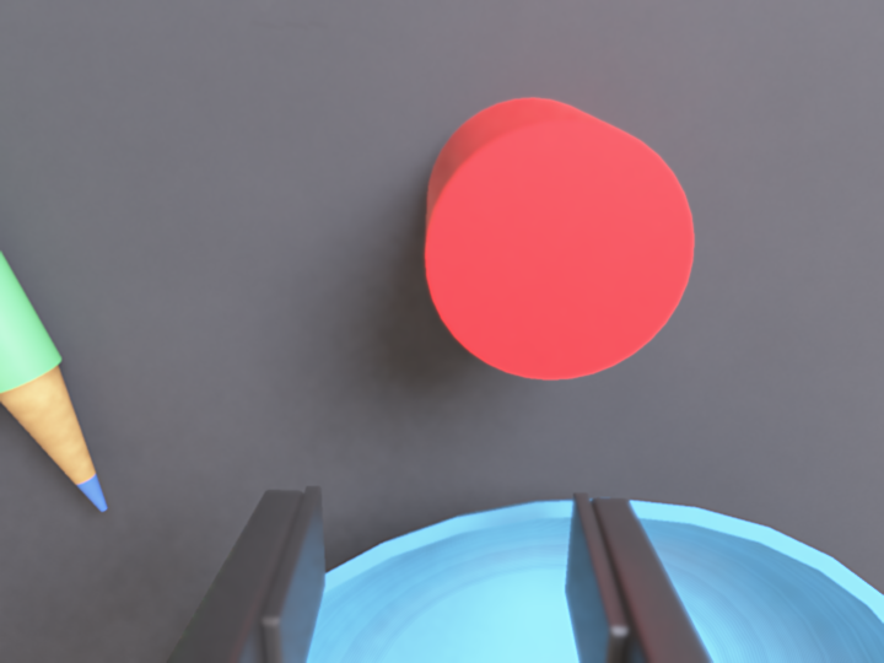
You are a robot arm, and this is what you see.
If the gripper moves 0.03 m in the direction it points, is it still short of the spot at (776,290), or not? Yep.
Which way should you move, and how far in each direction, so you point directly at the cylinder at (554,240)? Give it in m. Right: 0.014 m / up: 0.044 m.
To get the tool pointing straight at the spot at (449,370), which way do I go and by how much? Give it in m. Right: 0.000 m / up: 0.009 m.
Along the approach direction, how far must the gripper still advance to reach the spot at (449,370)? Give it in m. 0.040 m.
